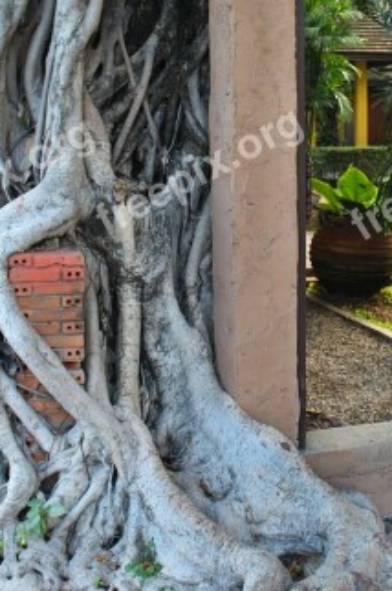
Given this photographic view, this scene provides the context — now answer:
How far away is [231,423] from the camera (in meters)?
4.27

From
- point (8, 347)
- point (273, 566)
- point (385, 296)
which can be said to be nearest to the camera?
point (273, 566)

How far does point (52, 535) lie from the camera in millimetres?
4007

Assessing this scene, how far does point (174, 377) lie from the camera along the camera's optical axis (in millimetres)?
4564

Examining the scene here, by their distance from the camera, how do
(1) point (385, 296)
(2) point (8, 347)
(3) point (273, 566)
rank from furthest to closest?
(1) point (385, 296)
(2) point (8, 347)
(3) point (273, 566)

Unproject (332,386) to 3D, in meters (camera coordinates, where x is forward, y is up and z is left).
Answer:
(6.12, -0.59, -0.89)

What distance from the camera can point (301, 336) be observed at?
442 cm

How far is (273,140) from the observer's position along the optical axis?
4.20m

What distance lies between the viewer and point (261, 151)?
4.19 metres

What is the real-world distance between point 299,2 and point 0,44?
1.48m

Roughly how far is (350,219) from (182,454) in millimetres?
4974

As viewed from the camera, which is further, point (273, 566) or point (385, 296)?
point (385, 296)

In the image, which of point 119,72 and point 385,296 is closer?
point 119,72

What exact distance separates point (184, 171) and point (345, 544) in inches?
81.1

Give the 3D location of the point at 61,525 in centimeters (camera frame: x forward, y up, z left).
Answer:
(403, -96, 56)

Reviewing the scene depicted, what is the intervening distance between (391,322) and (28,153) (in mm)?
4439

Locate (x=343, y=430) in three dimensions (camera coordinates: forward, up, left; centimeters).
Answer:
(479, -69, -75)

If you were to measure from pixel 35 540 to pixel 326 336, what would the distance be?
4067 millimetres

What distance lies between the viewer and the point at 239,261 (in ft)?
13.8

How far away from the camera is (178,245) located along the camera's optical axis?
4.80m

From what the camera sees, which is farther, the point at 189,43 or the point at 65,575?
the point at 189,43

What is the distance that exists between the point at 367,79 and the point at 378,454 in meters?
17.2

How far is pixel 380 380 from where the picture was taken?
6156 millimetres
